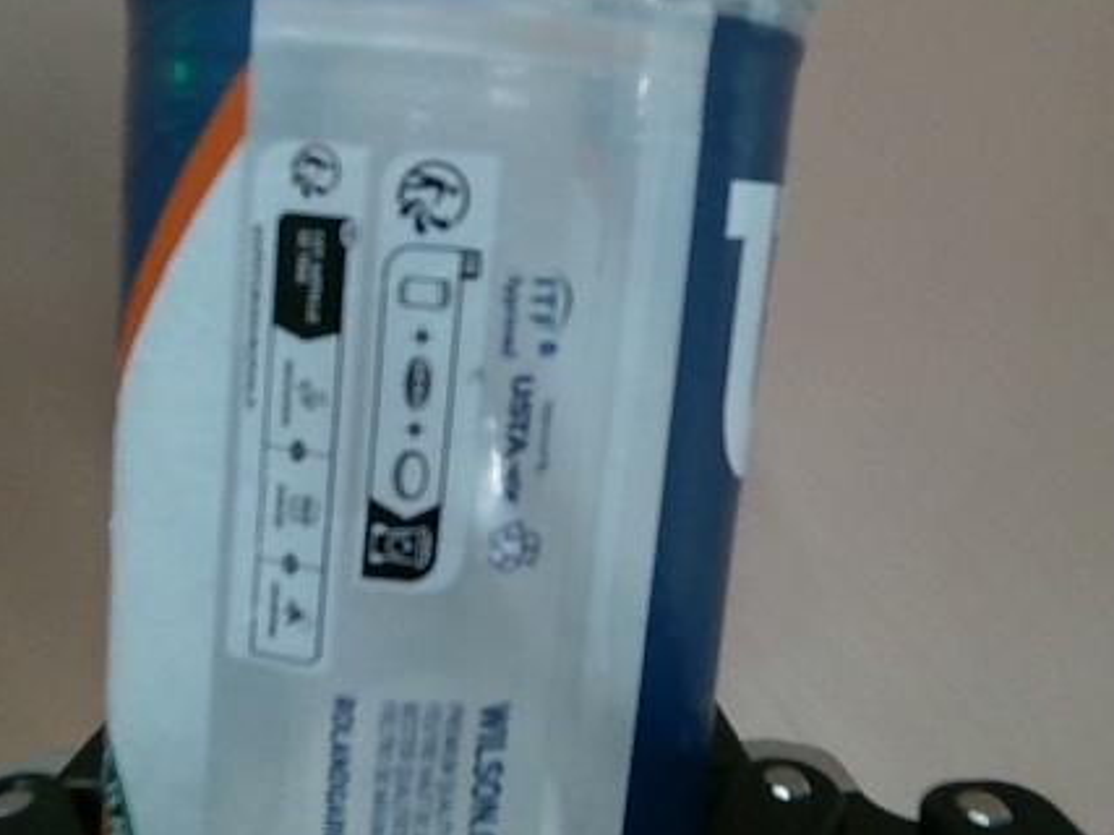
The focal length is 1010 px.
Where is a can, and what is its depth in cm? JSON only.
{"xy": [463, 126], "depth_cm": 8.6}
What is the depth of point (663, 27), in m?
0.089
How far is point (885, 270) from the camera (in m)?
0.220
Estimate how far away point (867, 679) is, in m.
0.217
